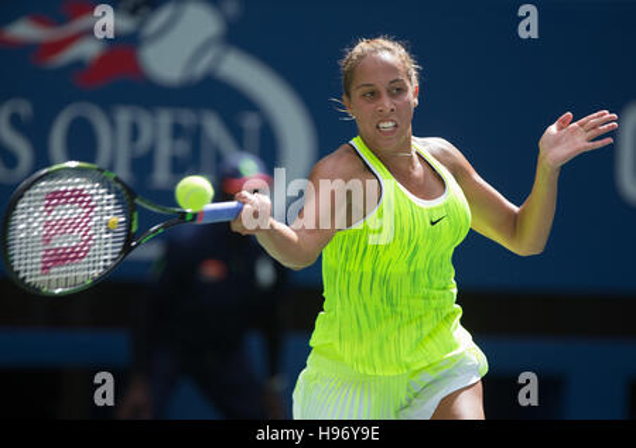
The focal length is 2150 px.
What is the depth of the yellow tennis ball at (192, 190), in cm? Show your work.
Endpoints: (174, 193), (214, 193)
Physical size ~ 11.6 cm
Size in the image = 214 - 174 = 40 px
Distance = focal length * physical size / size in the image = 2150 * 11.6 / 40 = 623.5 cm
